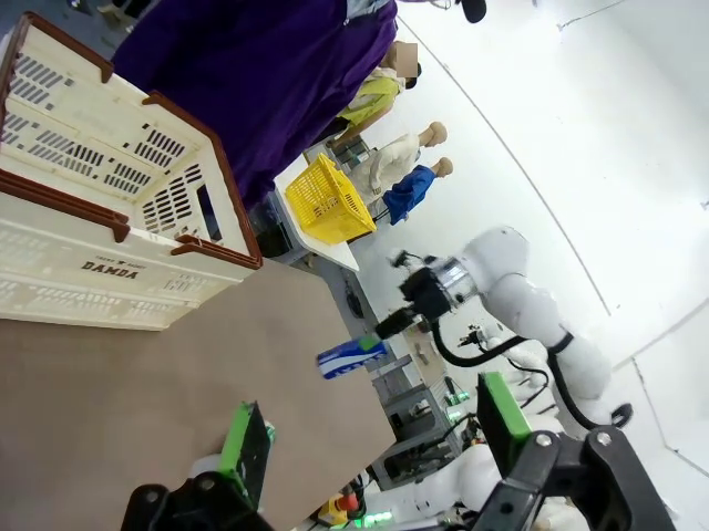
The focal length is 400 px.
pixel column 584, row 65 camera distance:
324 cm.
camera depth of pixel column 648, row 350:
305 cm.
pixel column 637, row 273 camera distance:
313 cm.
